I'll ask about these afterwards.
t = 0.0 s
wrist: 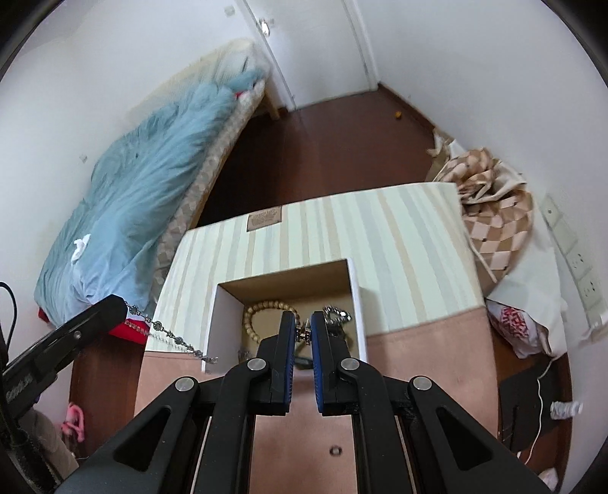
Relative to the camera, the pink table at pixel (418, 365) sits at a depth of 22 centimetres.
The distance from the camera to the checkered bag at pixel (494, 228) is 51 centimetres.
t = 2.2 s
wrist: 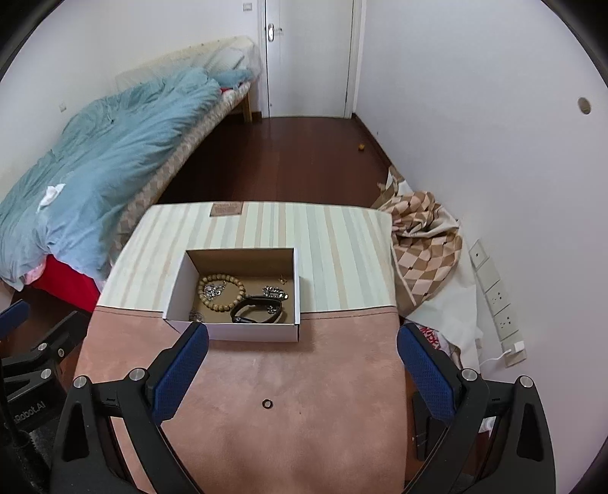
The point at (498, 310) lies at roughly 54 centimetres from the camera.
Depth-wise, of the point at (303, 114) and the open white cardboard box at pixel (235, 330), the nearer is the open white cardboard box at pixel (235, 330).
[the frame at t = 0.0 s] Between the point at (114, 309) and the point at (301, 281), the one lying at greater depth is the point at (301, 281).
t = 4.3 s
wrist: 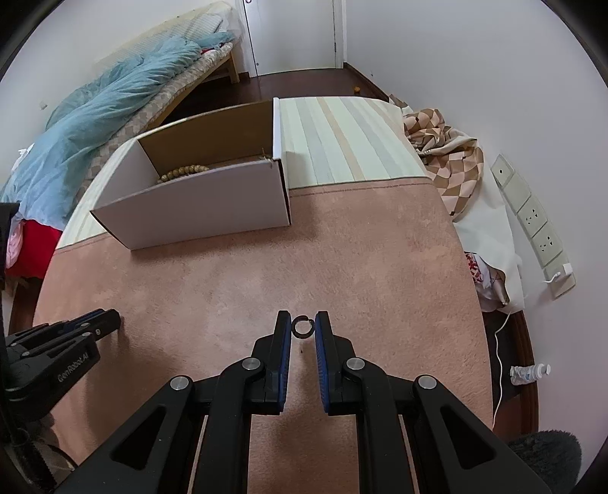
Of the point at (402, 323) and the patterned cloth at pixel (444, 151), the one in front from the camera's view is the point at (402, 323).
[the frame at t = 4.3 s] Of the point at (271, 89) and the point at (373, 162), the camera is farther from the point at (271, 89).
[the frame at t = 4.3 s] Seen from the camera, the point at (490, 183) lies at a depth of 51 centimetres.
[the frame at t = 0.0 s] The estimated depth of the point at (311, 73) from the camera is 171 centimetres.
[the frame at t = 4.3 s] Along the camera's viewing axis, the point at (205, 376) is 14 centimetres out.
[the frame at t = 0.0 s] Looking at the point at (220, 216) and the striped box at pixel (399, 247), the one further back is the point at (220, 216).
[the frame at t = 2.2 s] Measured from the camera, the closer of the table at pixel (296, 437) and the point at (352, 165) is the table at pixel (296, 437).
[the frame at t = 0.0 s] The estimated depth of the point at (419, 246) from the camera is 31 centimetres.
